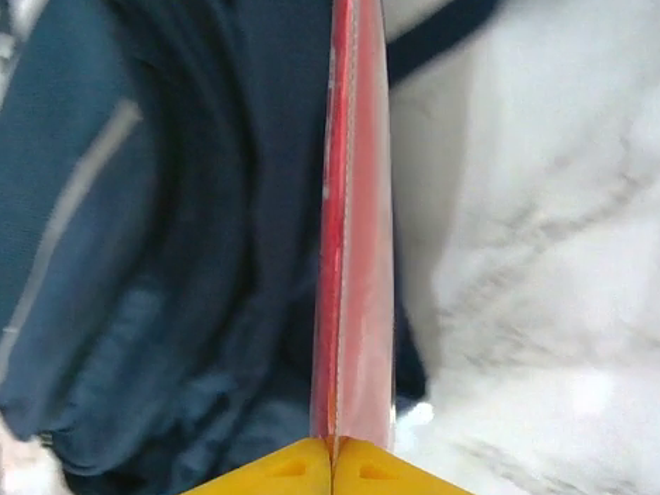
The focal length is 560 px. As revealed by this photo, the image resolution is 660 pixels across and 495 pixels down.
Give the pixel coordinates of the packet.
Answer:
[355,198]

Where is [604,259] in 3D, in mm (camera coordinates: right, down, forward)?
(104, 5, 209)

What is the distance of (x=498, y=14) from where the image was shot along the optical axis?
0.24 metres

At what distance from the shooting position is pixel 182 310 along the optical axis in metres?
0.23

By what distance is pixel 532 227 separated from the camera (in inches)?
8.95

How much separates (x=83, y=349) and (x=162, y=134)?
11.4 centimetres

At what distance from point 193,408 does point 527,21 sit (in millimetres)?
228

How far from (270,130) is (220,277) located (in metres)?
0.06

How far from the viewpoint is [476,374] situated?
0.792 ft

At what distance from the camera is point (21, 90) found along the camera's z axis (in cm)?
28.6

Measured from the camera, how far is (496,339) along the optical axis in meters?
0.24

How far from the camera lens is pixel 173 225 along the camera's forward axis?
0.22m

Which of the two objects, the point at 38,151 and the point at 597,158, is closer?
the point at 597,158

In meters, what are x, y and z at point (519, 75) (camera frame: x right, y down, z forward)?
(0.079, -0.072, 0.232)

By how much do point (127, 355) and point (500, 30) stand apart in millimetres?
219

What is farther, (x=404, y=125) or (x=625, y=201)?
(x=404, y=125)

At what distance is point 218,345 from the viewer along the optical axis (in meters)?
0.24
